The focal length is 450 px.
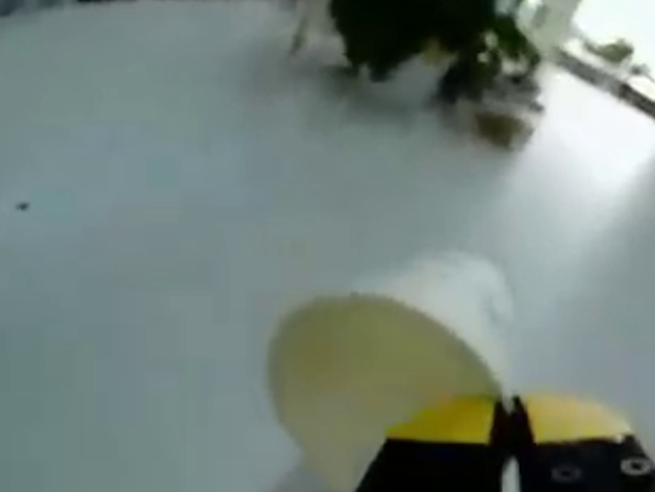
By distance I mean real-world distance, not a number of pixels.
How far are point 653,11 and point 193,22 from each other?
5.039 meters

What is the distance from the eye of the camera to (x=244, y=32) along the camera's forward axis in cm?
81.1

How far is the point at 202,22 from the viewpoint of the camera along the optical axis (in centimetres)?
80.5

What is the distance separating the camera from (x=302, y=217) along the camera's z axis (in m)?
0.415

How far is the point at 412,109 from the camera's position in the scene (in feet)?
2.277

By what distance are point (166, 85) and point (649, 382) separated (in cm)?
65.2

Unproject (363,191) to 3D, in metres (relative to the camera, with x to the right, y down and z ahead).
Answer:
(0.038, -0.056, 0.472)

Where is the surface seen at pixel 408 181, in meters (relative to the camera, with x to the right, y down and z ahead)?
(0.092, -0.074, 0.510)

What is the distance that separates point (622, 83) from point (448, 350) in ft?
10.816

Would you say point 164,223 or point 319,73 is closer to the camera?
point 164,223

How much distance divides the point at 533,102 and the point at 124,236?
0.618 meters

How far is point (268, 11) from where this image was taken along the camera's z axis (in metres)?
0.987

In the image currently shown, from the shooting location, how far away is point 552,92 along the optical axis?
114.4cm

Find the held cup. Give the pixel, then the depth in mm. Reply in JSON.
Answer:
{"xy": [386, 363], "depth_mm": 114}

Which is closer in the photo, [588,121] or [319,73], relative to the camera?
[319,73]

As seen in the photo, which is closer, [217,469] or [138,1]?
[217,469]

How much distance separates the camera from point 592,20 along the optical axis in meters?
3.931

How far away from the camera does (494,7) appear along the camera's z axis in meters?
0.541

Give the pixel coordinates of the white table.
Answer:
[92, 253]

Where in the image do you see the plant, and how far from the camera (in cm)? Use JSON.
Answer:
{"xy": [408, 11], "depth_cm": 54.6}
